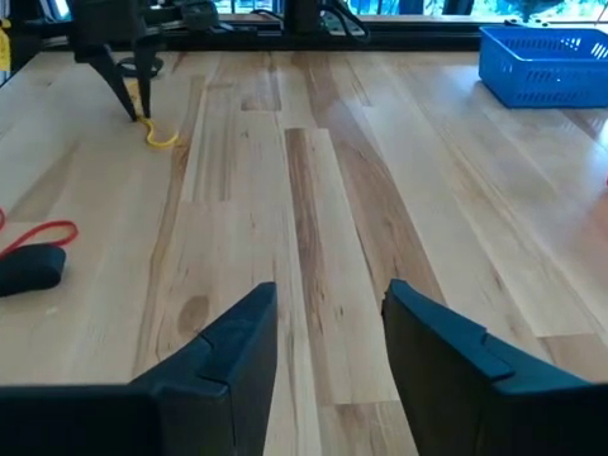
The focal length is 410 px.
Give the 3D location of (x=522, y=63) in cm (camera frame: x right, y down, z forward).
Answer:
(22.5, -16.9, 42.5)

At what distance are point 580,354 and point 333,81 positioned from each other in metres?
0.387

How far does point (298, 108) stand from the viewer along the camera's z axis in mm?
443

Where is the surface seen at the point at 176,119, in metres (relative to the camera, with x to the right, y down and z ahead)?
(-0.129, -0.110, 0.416)

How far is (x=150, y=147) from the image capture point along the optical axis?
375 mm

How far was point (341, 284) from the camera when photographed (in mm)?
262

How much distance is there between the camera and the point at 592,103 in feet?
1.514

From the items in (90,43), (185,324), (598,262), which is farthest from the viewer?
(90,43)

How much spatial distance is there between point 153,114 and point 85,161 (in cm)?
9.7

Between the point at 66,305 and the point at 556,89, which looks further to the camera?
the point at 556,89

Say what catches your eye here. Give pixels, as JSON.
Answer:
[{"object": "yellow band", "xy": [151, 139]}]

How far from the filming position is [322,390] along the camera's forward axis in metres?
0.210

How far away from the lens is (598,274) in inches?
10.96

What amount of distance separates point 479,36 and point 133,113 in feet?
1.622

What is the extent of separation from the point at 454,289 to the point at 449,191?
0.106 metres

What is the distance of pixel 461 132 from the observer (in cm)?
41.8

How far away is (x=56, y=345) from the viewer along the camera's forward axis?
0.221 metres

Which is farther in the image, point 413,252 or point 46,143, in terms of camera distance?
point 46,143
